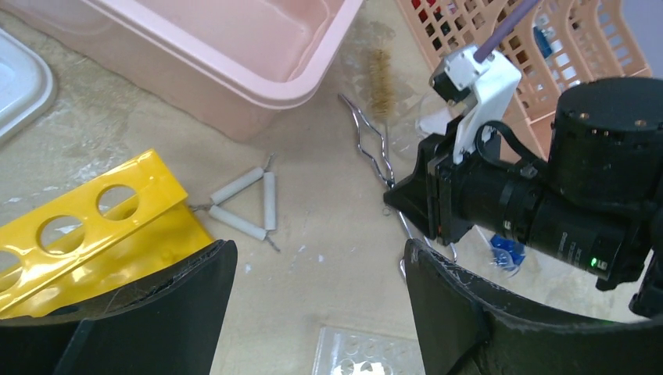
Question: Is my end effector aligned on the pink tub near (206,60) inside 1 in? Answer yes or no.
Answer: no

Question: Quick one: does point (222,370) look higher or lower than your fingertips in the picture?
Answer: Point (222,370) is lower in the picture.

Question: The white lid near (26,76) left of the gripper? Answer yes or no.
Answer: yes

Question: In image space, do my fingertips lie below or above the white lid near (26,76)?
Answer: In the photo, the fingertips are below the white lid near (26,76).

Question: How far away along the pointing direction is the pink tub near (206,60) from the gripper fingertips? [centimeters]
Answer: That'd be 9.5 cm.

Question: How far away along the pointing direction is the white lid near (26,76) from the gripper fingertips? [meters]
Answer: Estimated 0.160 m.

